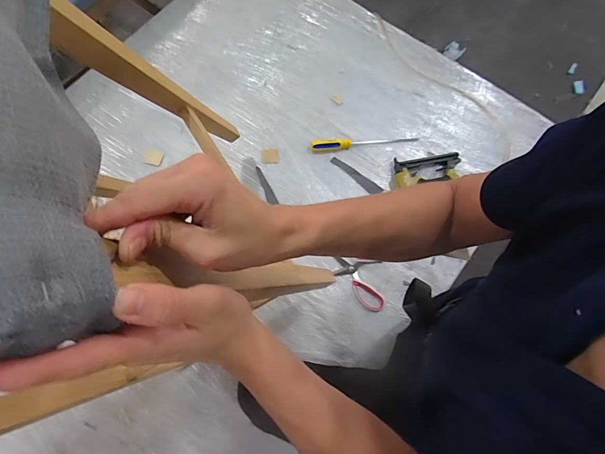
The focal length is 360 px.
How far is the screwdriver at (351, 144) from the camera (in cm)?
101.0
